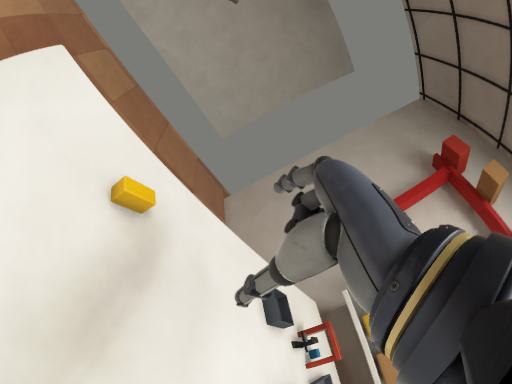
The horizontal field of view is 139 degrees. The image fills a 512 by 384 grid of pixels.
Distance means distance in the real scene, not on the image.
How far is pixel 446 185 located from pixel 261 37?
3651mm

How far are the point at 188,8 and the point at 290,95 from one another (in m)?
2.646

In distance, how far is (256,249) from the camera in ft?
6.680

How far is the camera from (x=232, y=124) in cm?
420.3

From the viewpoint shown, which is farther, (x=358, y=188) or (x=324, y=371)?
(x=324, y=371)

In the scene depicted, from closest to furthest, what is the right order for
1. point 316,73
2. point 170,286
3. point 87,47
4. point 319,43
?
point 170,286
point 87,47
point 319,43
point 316,73

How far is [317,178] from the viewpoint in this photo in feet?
0.401

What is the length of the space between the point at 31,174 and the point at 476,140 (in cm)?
298.3

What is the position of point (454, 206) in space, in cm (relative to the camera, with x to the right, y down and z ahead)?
(169.1, 12.4, 122.7)

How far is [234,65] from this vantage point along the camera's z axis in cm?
341.3

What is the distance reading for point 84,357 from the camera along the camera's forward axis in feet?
0.312

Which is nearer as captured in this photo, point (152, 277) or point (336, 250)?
point (336, 250)

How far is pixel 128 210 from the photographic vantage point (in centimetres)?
24.6

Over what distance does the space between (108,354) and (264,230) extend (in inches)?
80.89

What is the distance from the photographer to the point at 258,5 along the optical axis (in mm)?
2696

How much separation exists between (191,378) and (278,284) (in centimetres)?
20.3

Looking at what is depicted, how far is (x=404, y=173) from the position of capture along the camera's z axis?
1703 millimetres

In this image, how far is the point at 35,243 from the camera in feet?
0.351

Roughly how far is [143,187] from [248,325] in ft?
1.078

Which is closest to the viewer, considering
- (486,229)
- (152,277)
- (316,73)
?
(152,277)

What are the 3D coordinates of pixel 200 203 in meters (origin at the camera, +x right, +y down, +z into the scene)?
(-0.122, 0.025, 0.454)

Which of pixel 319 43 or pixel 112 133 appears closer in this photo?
pixel 112 133

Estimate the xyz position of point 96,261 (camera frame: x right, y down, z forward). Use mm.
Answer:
(-165, 72, 166)
